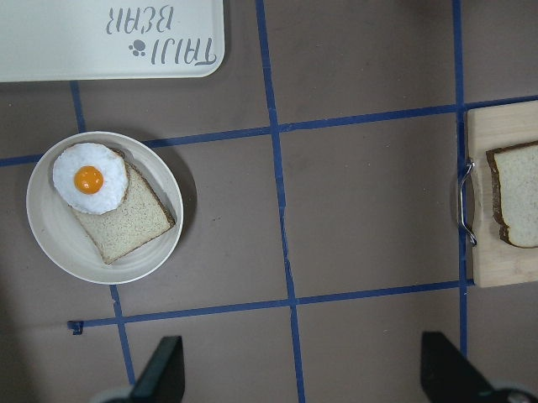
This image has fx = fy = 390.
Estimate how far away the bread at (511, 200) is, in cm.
50.1
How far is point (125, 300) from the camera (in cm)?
54.7
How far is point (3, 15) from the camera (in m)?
0.473
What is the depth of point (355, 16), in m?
0.473
